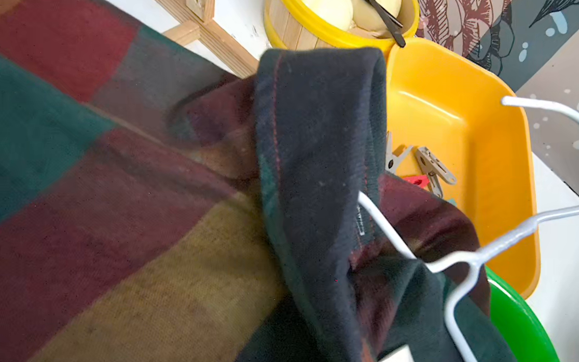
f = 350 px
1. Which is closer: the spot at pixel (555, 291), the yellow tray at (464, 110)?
The spot at pixel (555, 291).
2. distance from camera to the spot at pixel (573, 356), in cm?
30.4 centimetres.
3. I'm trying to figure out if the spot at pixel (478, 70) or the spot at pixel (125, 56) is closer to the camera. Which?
The spot at pixel (125, 56).
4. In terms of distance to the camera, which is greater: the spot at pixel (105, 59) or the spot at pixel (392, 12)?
The spot at pixel (392, 12).
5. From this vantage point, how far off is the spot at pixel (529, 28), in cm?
42.5 centimetres.
